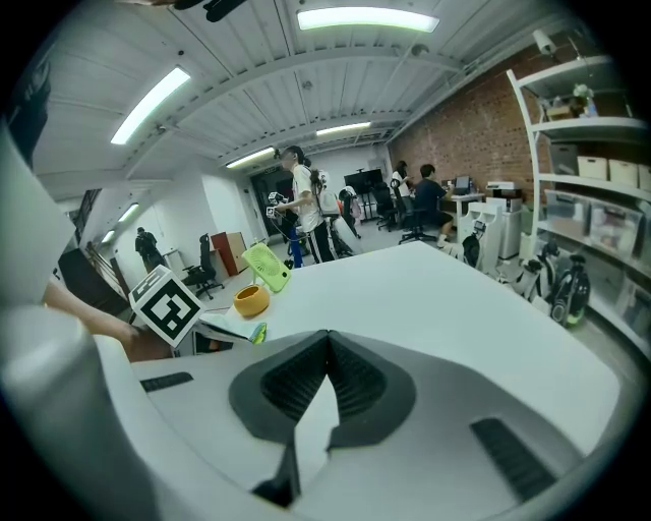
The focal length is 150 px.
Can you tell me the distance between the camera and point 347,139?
354.4 centimetres

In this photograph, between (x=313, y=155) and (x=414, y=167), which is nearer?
(x=414, y=167)

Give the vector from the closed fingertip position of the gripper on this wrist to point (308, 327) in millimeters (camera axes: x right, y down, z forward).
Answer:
(-32, 86, 190)

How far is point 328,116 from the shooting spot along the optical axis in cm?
243.2

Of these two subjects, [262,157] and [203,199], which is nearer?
[203,199]

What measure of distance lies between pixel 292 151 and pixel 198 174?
2627 mm

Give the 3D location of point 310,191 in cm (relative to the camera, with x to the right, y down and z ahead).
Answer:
(-13.4, -51.7, 113.2)

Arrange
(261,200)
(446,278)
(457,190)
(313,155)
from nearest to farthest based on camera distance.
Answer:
1. (446,278)
2. (457,190)
3. (313,155)
4. (261,200)

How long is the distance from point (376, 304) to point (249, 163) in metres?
4.650

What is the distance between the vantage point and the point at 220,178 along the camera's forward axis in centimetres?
288.9

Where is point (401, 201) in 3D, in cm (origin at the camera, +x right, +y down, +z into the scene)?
(112.2, -87.1, 215.8)

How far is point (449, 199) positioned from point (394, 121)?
8.492 feet

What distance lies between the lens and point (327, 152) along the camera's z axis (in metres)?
3.886

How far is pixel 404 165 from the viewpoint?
2432 mm

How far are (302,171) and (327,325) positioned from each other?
118.1 centimetres

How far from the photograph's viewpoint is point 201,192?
242.0 centimetres

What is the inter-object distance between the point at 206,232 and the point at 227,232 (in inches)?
17.37

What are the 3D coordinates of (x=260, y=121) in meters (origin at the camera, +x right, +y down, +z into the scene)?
(-1.190, -2.429, 2.061)

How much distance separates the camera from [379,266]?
1.500 ft

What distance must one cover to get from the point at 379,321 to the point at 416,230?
2.456 meters

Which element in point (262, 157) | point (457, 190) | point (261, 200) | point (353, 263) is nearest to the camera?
point (353, 263)

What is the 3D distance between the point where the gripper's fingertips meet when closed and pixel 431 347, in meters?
0.190

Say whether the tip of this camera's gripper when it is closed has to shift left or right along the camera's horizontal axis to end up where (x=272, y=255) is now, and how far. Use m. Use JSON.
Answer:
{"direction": "left", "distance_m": 0.191}

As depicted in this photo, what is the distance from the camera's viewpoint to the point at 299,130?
2.626m

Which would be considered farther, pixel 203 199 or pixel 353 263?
pixel 203 199

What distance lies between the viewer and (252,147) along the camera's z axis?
8.917 feet

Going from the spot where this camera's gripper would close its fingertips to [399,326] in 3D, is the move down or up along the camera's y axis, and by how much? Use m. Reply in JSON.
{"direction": "down", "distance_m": 0.062}
